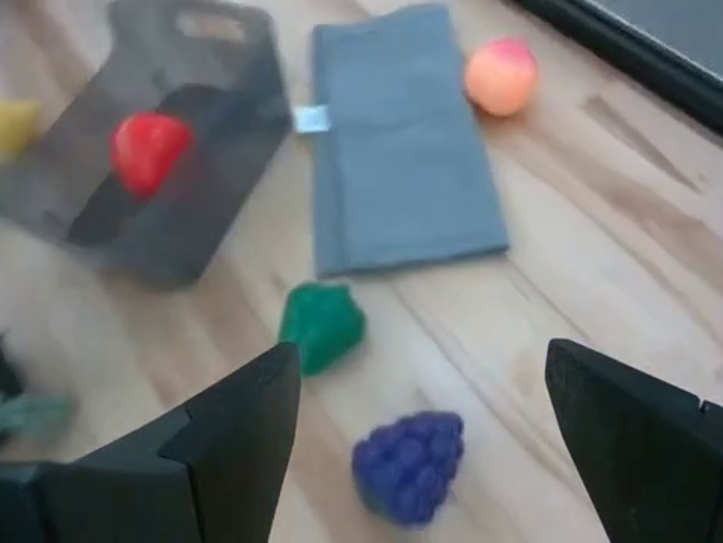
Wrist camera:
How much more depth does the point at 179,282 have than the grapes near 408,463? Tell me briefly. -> by 10.2 cm
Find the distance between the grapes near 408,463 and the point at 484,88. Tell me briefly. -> Estimated: 25.3 cm.
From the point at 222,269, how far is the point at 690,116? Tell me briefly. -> About 34.6 cm, straight-line.
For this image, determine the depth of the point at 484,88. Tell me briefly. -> That's 33.9 cm.
